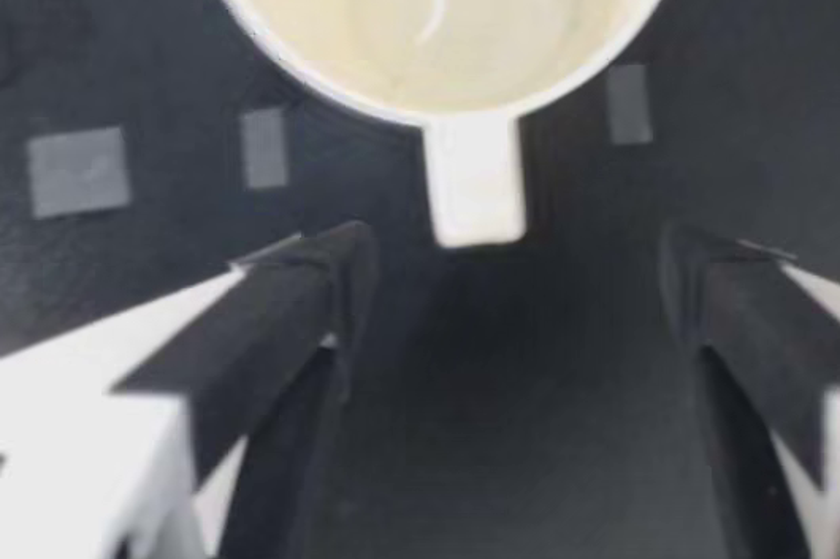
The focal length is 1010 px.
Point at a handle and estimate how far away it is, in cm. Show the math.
Pixel: (473, 151)
Endpoints: (428, 184), (522, 175)
Size in the image = √((522 − 428)² + (184 − 175)²) = 94 px
Physical size ≈ 1.7 cm
Distance from the camera = focal length × physical size ÷ size in the image = 1010 × 1.7 ÷ 94 = 18.3 cm
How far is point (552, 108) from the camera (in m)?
0.247
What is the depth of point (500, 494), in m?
0.252
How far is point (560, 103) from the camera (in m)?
0.247
